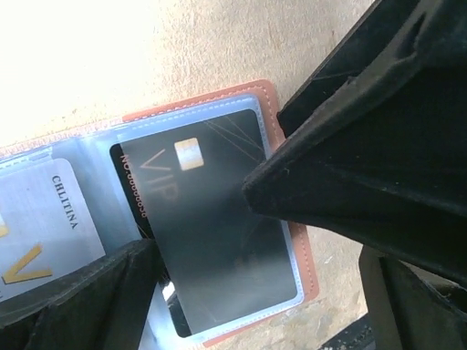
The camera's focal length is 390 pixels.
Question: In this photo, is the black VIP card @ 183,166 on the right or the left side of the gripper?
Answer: Left

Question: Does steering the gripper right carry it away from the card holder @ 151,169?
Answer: Yes

